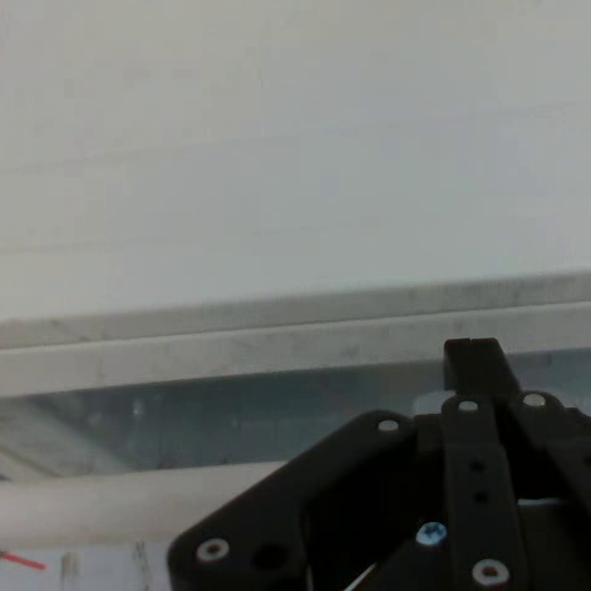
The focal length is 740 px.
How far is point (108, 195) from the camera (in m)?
0.22
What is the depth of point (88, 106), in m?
0.24
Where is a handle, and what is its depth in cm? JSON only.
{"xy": [90, 510], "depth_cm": 19.6}
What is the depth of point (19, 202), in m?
0.22
